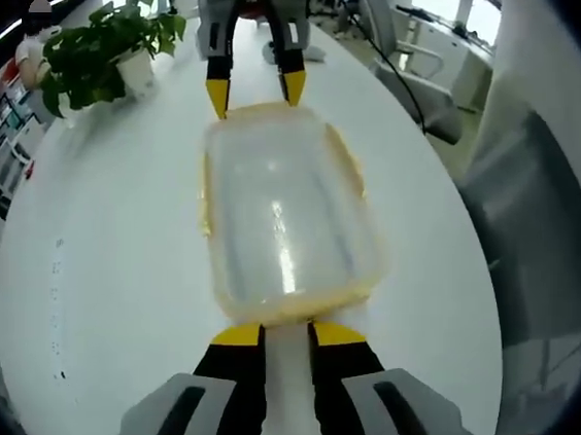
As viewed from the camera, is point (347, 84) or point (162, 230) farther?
point (347, 84)

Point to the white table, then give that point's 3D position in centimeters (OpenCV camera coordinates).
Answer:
(107, 283), at (-20.9, 7.5, 17.6)

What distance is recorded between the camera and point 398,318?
0.17 meters

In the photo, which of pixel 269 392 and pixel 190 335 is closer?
pixel 269 392

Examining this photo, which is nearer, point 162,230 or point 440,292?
point 440,292

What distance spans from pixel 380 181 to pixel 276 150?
0.12m

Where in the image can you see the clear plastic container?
(287, 214)

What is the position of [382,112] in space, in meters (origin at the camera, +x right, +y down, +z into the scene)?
(0.149, -0.170, 0.302)

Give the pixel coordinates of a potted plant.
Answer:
(107, 50)

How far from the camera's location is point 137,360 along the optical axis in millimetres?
142

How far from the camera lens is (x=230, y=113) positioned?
0.624 ft

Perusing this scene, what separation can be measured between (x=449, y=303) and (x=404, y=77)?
28.12 inches

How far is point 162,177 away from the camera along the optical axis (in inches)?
9.49

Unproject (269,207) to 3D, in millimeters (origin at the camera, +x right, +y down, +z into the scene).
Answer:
(-20, -10, 211)

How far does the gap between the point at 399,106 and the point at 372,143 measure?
0.14m

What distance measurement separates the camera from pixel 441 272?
0.19 metres

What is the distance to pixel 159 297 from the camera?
0.17 metres

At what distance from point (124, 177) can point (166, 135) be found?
0.09m

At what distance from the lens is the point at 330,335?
0.09 metres

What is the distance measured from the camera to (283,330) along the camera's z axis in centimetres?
16.6
